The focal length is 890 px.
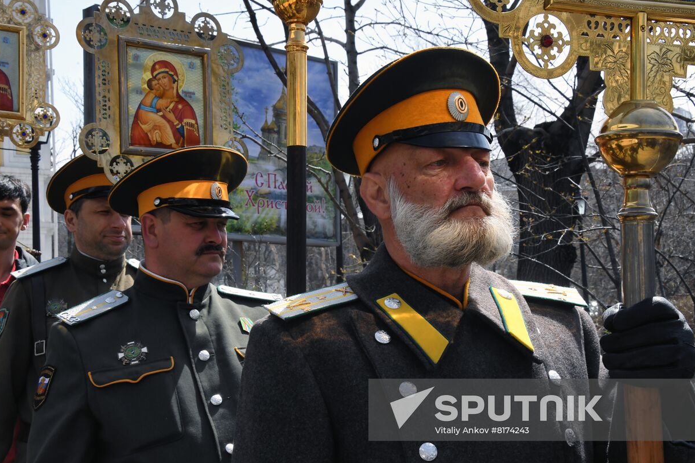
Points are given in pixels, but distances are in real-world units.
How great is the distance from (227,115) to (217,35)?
14.6 inches

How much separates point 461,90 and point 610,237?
16.5ft

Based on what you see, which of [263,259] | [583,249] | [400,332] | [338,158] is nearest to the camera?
[400,332]

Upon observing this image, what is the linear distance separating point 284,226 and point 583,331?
1187 centimetres

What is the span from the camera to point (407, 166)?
7.49ft

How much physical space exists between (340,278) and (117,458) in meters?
6.88

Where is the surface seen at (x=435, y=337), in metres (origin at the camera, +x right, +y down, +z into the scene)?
(0.21, 0.25, 2.12)

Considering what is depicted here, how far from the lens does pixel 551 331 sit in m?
2.28

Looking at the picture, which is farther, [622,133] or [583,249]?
[583,249]

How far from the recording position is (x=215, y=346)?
3530 millimetres

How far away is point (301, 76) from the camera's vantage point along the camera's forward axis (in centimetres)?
322

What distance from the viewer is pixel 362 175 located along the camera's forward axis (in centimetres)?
246

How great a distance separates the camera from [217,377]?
11.2 feet

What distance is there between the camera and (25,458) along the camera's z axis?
3.88m

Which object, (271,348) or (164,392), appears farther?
(164,392)

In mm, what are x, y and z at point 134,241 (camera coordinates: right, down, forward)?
(-6172, 299, 25589)

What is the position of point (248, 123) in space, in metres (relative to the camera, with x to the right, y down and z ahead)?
(-1.41, -1.54, 12.57)

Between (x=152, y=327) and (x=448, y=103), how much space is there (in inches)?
66.5

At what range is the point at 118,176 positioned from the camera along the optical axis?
3876 mm

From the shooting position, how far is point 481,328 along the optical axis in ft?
7.21

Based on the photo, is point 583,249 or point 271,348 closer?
point 271,348

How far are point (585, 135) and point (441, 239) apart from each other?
6171 mm

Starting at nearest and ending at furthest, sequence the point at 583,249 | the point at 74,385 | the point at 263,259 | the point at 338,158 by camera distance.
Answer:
the point at 338,158 → the point at 74,385 → the point at 583,249 → the point at 263,259
